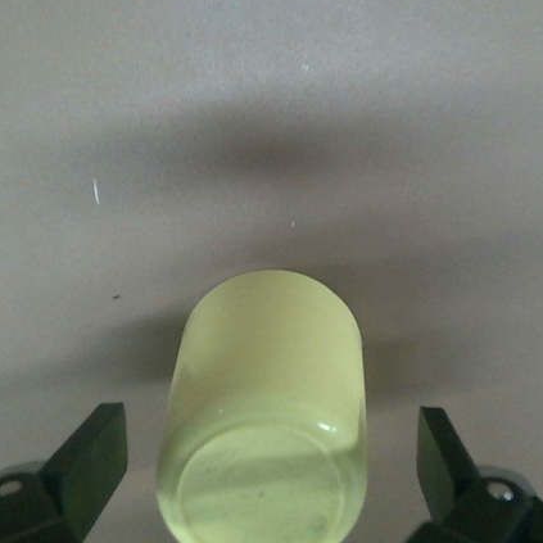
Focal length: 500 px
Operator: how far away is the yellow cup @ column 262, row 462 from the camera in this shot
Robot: Approximately 12.2 cm.
